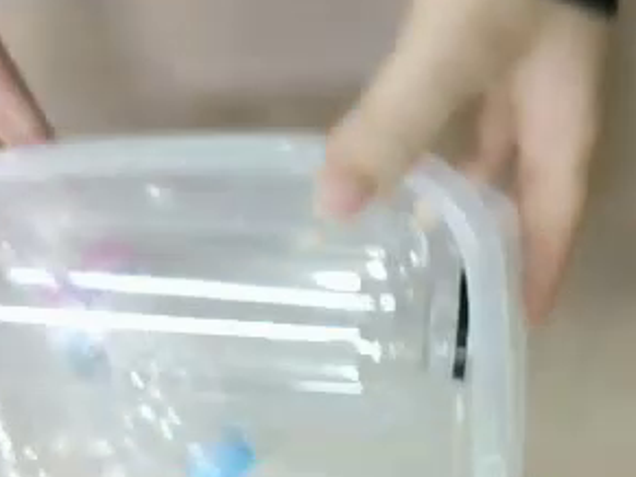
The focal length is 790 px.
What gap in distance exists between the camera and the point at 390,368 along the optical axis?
13.72 inches

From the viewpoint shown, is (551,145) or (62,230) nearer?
(551,145)

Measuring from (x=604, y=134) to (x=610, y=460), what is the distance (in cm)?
15.5

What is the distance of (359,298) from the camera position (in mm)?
346

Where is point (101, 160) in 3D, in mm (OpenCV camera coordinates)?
(-77, -29, 276)

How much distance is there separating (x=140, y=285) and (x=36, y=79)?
0.22m

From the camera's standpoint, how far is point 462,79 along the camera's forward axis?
0.19 meters

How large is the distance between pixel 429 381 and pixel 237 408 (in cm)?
9.9

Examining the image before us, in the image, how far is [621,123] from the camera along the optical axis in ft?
1.09

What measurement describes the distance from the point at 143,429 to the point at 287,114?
7.13 inches

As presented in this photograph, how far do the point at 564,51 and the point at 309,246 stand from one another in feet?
0.54

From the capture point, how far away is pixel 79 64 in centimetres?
49.0

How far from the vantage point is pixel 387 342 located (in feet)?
1.14

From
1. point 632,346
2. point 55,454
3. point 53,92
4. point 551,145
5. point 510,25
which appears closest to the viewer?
point 510,25

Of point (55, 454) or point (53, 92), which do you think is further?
point (53, 92)

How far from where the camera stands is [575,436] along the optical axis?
14.25 inches

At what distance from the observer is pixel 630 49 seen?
0.33 meters

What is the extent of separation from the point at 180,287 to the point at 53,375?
0.303 feet

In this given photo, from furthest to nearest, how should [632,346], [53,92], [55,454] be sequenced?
[53,92], [55,454], [632,346]

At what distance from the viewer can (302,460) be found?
0.37m

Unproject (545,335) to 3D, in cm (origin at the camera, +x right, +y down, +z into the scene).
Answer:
(10.8, 4.5, 36.4)

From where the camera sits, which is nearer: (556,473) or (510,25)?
(510,25)

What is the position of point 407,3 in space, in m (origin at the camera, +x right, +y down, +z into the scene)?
(0.042, -0.115, 0.375)
